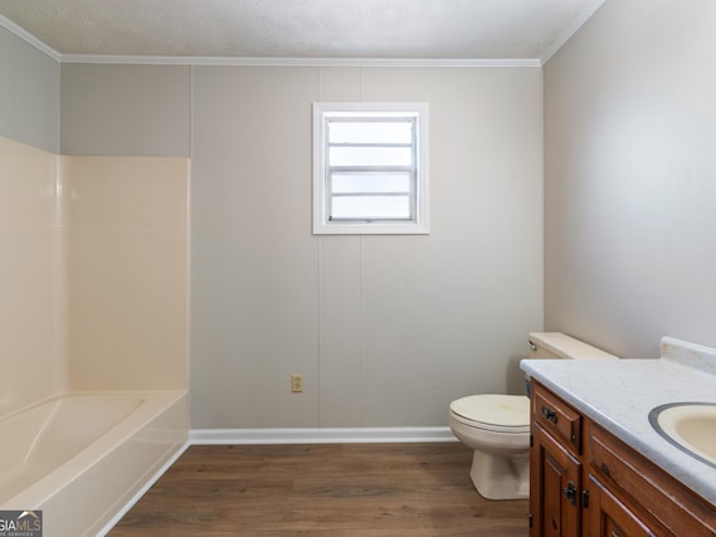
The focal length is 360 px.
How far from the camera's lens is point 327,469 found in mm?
2004

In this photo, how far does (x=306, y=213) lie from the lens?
2.29m

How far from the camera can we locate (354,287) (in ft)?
7.55

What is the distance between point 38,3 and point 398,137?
199 cm

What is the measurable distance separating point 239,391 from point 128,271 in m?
1.04

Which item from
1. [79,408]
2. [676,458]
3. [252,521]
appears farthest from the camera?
[79,408]

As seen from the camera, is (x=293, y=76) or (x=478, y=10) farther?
(x=293, y=76)

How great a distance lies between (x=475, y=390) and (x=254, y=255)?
1670mm

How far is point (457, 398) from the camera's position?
2.31 meters

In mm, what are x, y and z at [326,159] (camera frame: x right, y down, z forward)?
(-205, -720, 2350)

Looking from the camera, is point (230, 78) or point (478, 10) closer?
point (478, 10)

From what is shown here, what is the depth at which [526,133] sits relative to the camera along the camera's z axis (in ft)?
7.51

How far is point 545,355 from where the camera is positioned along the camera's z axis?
1906 millimetres

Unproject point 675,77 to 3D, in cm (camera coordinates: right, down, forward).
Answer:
(119, -71, 131)

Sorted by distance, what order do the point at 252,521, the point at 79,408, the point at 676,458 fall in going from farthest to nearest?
the point at 79,408, the point at 252,521, the point at 676,458

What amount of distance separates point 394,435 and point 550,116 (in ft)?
7.36

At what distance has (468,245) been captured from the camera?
2.30 m

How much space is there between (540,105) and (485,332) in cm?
152

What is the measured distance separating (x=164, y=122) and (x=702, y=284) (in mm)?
2822

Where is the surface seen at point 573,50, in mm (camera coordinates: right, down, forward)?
(1194, -1207, 1955)

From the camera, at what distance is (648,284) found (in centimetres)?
144

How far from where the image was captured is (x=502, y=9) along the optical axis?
5.94 ft

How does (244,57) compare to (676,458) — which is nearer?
(676,458)
